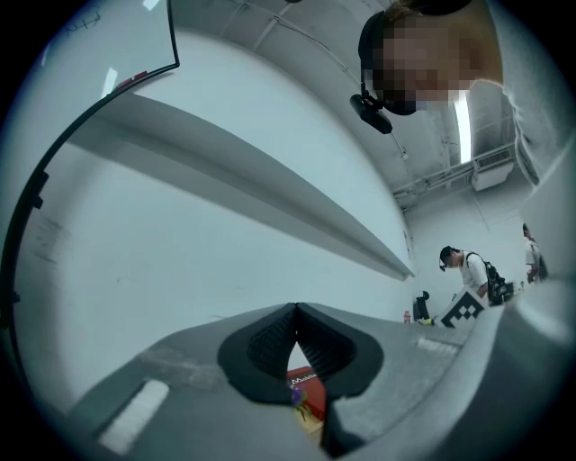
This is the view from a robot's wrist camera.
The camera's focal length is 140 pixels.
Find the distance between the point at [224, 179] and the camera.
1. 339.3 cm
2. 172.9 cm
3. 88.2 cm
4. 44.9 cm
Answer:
4.
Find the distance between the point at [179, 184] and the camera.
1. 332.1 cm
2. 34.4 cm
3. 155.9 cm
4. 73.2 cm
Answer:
2.
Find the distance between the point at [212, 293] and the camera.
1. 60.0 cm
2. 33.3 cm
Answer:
2.
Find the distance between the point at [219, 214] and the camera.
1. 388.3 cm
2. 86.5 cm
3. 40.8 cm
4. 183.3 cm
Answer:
3.
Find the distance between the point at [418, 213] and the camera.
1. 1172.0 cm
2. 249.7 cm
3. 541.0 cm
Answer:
2.
